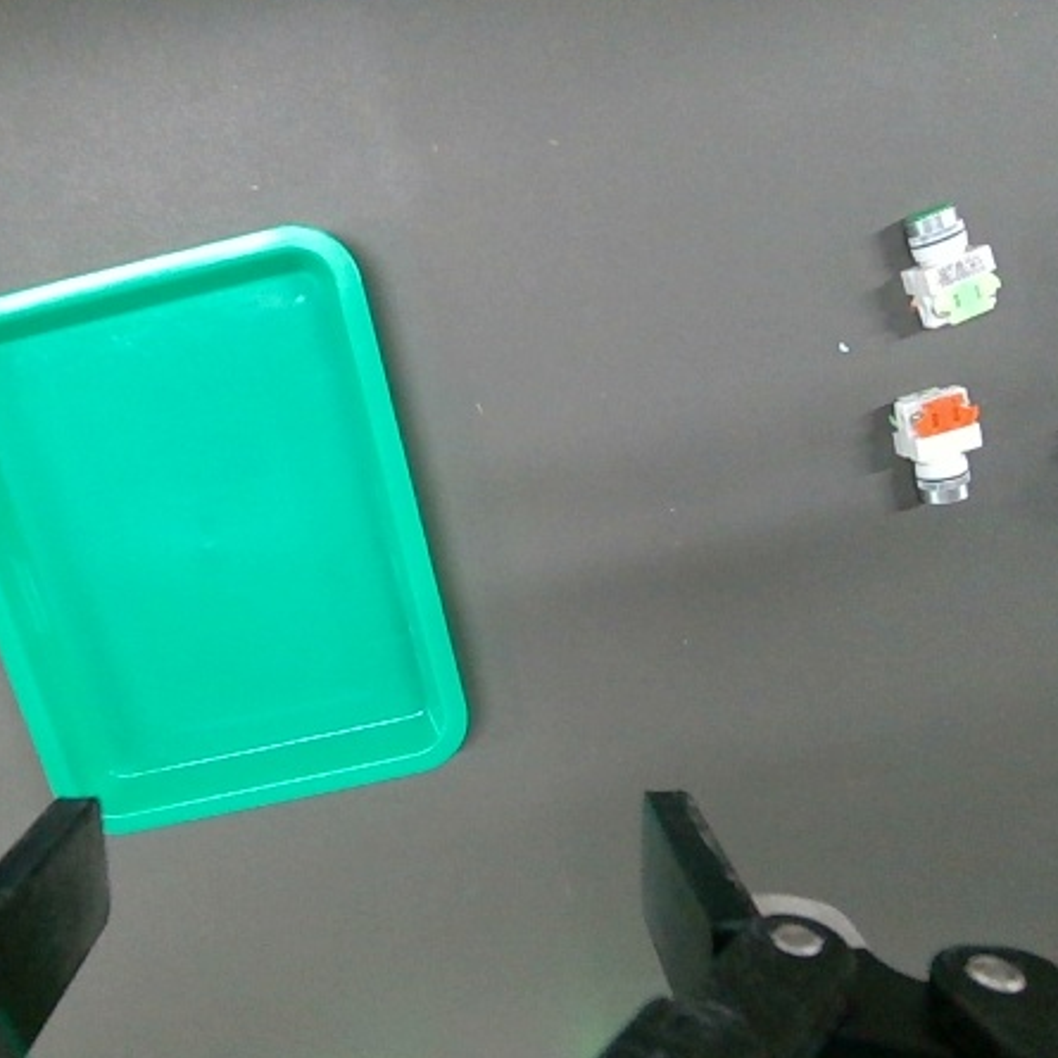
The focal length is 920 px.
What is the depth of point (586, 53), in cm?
49.5
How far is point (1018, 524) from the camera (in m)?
0.558
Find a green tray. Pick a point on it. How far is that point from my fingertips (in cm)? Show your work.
Where the fingertips would meet: pixel (377, 855), depth ≈ 16.4 cm
Green tray: pixel (160, 438), depth ≈ 54.4 cm
Forward = object depth - fingertip depth = 54.4 - 16.4 = 38.0 cm
Right of the fingertips ≈ -15.2 cm
Down from the fingertips ≈ -10.3 cm
Total distance = sqrt(forward^2 + right^2 + down^2) = sqrt(38.0^2 + (-15.2)^2 + (-10.3)^2) = 42.2 cm
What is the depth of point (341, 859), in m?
0.613
